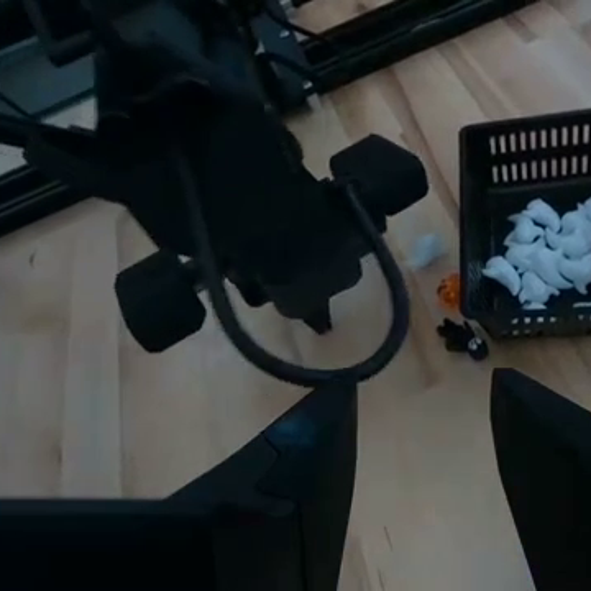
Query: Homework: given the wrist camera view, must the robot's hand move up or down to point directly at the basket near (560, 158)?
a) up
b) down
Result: a) up
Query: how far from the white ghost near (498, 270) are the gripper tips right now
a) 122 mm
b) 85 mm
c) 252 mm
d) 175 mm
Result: c) 252 mm
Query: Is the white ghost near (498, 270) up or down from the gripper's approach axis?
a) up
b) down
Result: b) down
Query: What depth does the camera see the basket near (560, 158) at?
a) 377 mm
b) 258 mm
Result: a) 377 mm
